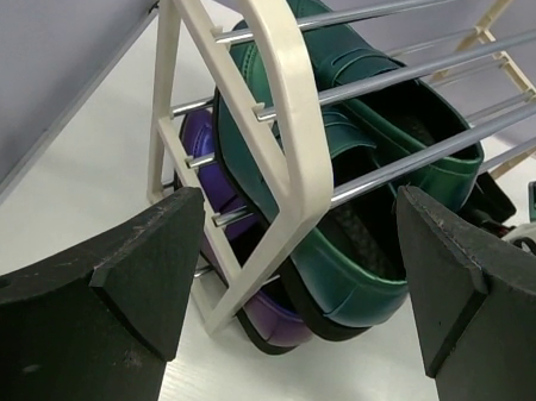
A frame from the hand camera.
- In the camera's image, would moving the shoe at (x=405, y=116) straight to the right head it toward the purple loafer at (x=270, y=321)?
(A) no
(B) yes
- A
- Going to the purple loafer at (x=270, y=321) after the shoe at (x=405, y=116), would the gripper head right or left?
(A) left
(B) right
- A
